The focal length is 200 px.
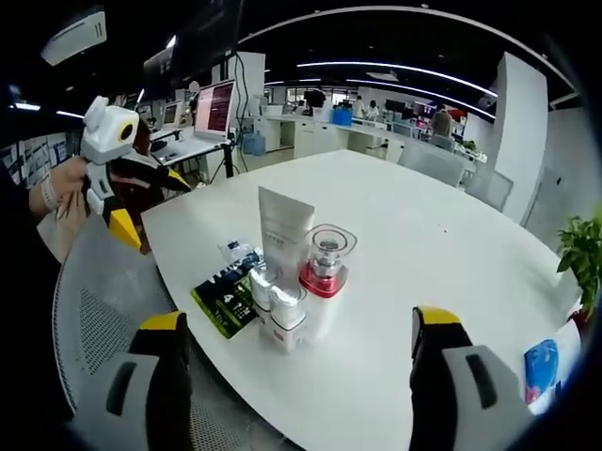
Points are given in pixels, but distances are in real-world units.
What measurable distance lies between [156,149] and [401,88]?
5980 millimetres

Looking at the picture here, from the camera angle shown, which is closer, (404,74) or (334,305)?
(334,305)

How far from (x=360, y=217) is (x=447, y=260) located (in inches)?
9.81

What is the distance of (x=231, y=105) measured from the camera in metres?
0.581

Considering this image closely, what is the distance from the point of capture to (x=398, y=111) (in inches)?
158.56

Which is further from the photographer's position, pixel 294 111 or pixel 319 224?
pixel 294 111

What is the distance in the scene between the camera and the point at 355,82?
449.4cm

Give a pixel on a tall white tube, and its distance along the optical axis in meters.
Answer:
[285,225], 0.169 meters

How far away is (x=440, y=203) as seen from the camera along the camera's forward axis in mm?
616

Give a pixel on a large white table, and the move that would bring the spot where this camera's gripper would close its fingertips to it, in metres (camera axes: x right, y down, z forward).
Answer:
[451,235], offset (0.423, -0.025, 0.315)

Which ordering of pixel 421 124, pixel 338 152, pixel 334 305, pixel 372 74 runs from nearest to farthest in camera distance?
pixel 334 305 < pixel 338 152 < pixel 421 124 < pixel 372 74

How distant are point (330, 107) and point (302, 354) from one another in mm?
3159

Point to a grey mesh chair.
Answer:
(94,319)

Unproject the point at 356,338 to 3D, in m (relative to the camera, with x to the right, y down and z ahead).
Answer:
(0.077, 0.157, 0.232)

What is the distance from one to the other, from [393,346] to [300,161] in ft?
2.712

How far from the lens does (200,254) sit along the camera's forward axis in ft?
1.168

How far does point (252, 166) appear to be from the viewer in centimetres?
300.5

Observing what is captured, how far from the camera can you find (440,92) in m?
3.394

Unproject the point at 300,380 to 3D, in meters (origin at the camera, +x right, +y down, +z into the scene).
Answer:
(0.001, 0.185, 0.183)

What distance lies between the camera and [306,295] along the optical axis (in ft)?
0.539
